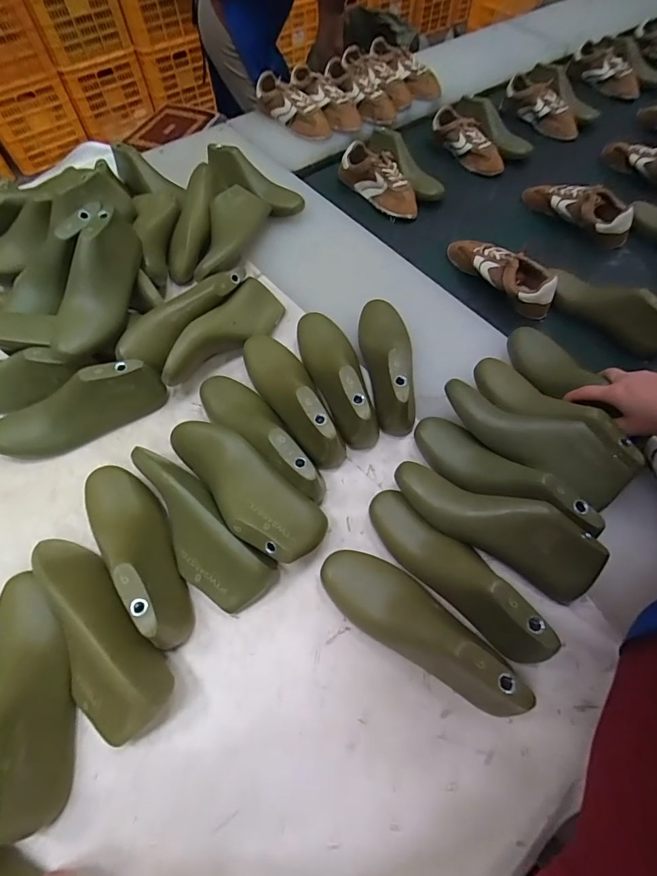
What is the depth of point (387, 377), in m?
0.55
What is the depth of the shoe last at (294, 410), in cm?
55.5
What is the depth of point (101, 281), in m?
0.54
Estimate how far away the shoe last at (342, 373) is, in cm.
57.3
